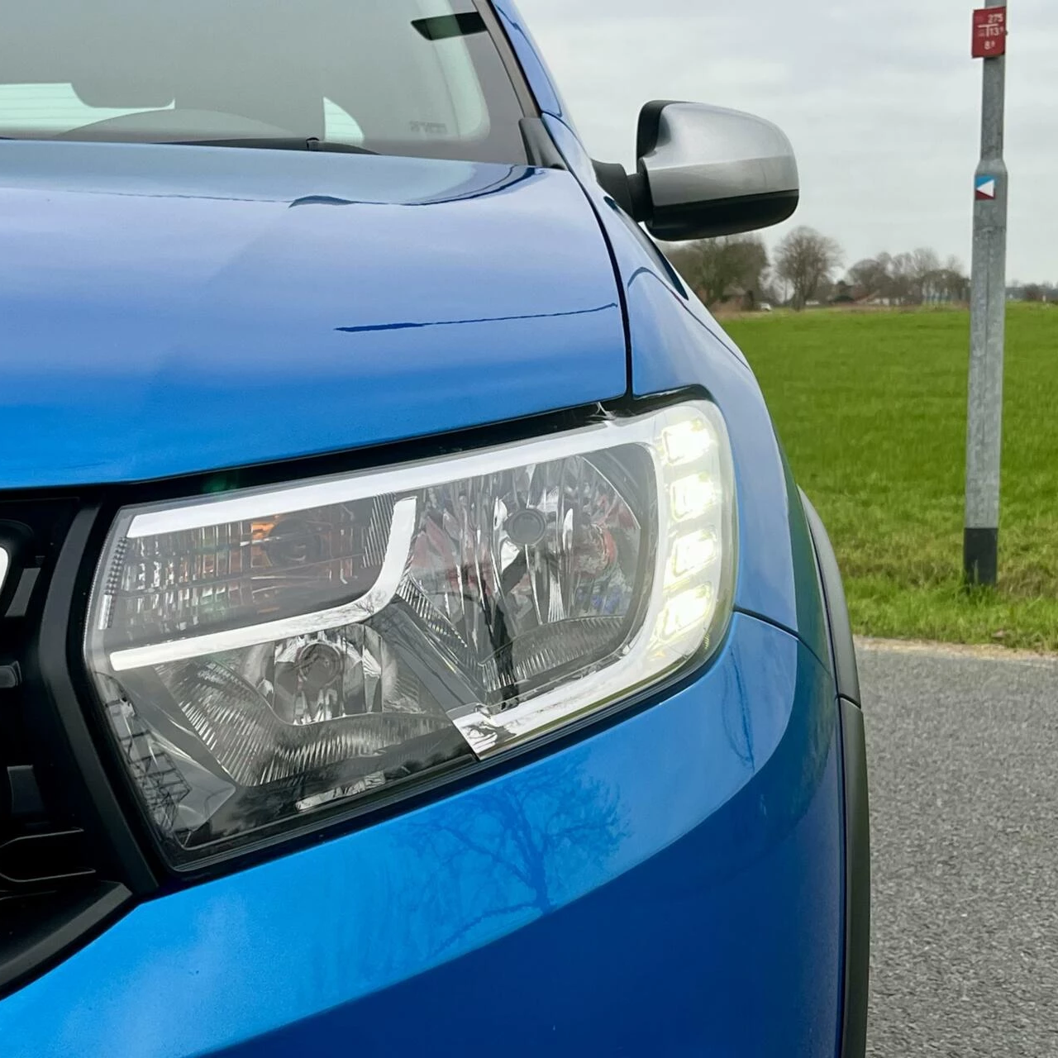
Prompt: Is the side mirror at (x=711, y=173)'s width under 0.43 m? Yes or no?
Response: yes

